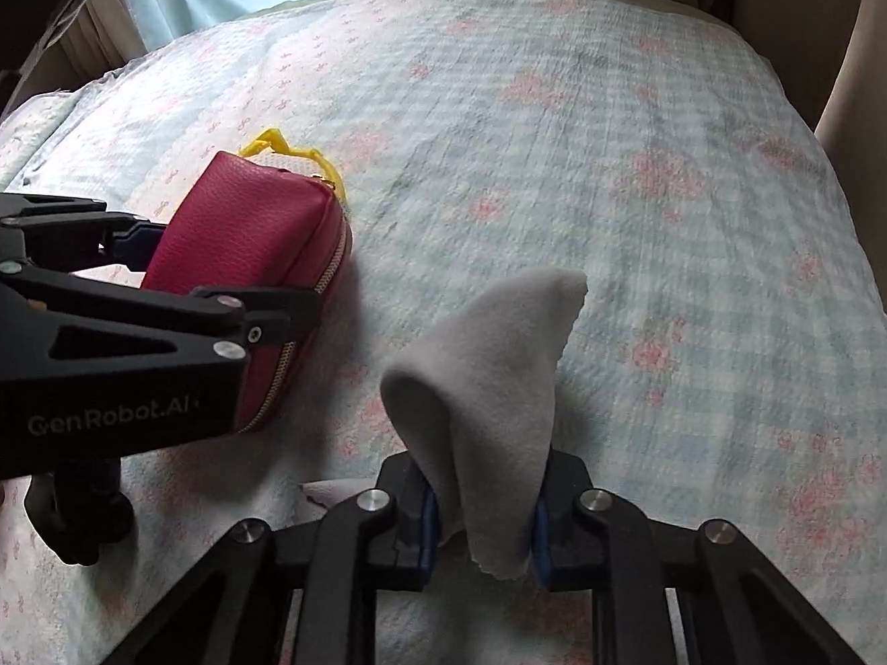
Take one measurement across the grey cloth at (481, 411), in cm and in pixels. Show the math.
Actual size ~ 3.9 cm
Edges: (380, 390), (552, 427)
Apparent size = sqrt((552 - 380)**2 + (427 - 390)**2) = 176 px
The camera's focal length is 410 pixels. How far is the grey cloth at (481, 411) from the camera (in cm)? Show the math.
Depth = focal length * actual size / apparent size = 410 * 3.9 / 176 = 9.1 cm
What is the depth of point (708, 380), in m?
0.130
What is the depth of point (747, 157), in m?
0.194
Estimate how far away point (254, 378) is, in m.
0.121
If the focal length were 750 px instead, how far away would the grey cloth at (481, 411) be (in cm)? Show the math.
Depth = focal length * actual size / apparent size = 750 * 3.9 / 176 = 16.6 cm
